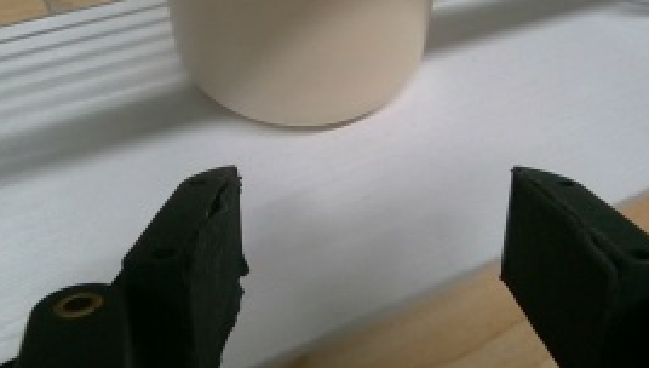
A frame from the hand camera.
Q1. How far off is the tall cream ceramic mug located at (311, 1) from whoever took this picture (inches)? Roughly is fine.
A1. 5 in

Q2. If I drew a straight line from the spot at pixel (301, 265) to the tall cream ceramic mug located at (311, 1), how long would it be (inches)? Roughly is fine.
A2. 3 in

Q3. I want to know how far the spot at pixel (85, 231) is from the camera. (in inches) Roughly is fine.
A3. 6 in

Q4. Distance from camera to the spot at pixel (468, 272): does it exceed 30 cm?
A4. no

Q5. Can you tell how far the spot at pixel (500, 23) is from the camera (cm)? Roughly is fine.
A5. 20 cm

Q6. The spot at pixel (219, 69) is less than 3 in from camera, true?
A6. no

